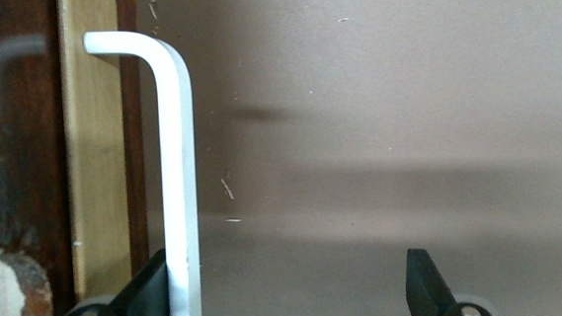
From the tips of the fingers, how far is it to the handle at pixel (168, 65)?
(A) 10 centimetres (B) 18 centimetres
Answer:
A
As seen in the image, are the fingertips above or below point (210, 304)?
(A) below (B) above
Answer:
B
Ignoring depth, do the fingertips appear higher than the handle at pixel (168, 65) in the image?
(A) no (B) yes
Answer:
A
